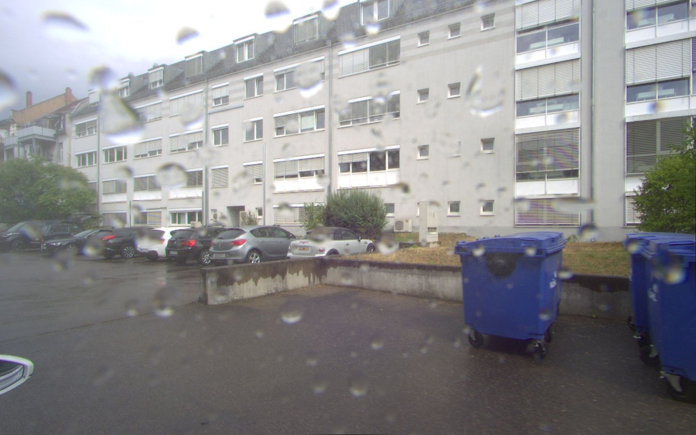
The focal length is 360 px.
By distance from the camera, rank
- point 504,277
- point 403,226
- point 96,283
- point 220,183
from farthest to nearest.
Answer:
point 220,183, point 403,226, point 96,283, point 504,277

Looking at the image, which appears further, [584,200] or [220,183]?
[220,183]

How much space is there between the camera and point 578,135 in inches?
642

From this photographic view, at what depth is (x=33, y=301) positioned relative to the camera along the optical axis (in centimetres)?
681

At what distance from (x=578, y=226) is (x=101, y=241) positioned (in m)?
21.8

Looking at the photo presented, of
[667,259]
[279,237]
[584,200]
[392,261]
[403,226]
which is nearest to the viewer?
[667,259]

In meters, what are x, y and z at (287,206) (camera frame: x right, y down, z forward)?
(-4.19, -1.18, 24.46)

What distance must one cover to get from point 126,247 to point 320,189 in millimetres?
11332

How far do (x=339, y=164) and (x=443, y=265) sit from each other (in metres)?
16.2

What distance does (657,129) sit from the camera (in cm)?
1496

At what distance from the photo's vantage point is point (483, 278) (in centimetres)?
417

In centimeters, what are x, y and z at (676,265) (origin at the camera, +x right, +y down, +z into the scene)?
(271, 32, 293)

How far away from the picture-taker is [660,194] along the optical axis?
11.7 meters

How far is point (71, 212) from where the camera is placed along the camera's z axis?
117 ft

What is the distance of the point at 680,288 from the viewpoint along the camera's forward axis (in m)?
2.90

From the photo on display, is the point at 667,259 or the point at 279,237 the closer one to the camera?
the point at 667,259

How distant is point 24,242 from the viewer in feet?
71.1

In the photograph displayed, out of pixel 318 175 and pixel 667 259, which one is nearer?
pixel 667 259

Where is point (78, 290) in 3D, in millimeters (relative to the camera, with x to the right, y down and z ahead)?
(-6151, 1464, 8109)

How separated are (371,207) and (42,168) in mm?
32741

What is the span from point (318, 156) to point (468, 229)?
34.5 feet

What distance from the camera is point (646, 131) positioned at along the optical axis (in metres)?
15.2

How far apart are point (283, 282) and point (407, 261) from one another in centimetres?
289
